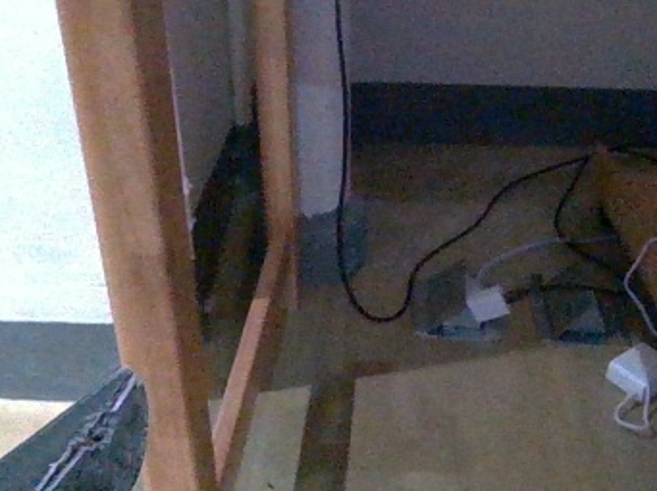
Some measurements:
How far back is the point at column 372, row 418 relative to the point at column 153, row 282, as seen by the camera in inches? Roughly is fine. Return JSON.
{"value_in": 18}
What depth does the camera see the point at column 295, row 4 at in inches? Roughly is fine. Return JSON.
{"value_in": 33}
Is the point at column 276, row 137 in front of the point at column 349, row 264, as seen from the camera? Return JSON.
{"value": true}
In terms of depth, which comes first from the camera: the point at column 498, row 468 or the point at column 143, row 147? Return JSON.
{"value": "point at column 143, row 147"}
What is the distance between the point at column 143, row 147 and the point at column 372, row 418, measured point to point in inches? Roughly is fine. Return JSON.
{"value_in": 22}
